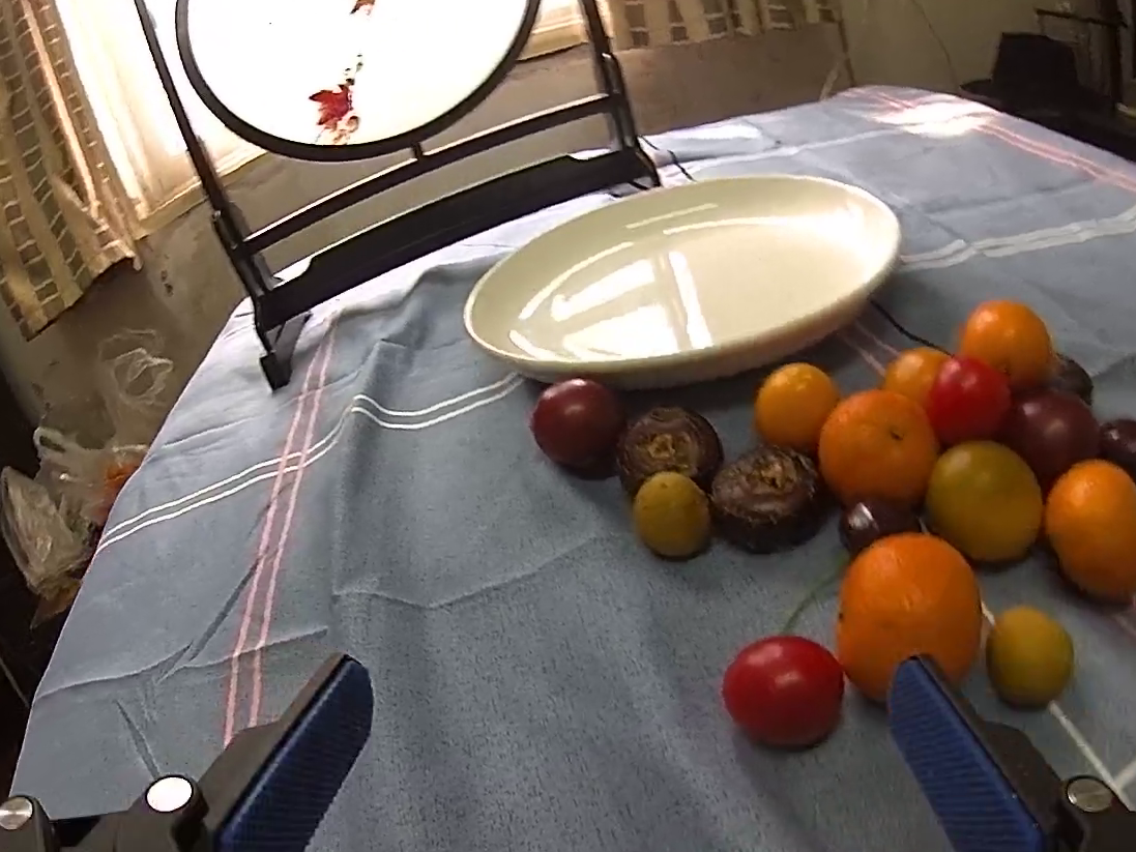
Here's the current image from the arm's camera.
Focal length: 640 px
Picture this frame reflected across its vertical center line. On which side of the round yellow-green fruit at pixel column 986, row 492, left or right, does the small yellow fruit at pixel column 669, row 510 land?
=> Right.
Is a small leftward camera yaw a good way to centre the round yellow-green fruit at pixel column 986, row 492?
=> No.
